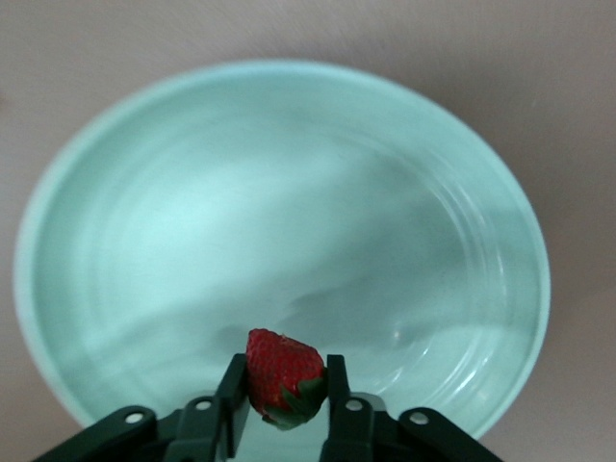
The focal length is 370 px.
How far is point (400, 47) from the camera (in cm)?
13.0
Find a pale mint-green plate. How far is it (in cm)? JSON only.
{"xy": [306, 201], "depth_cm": 14.6}
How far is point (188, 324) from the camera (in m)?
0.166
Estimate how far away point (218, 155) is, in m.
0.137
